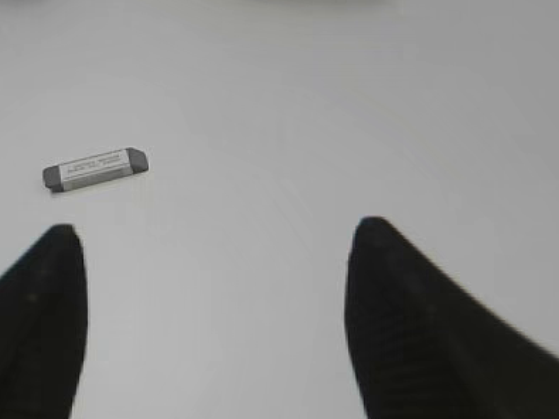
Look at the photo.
The eraser at (113,164) is on the left or the right of the end effector? Left
What forward advance puts the fingertips level with the eraser at (113,164)? Report lengths in metres. 0.288 m
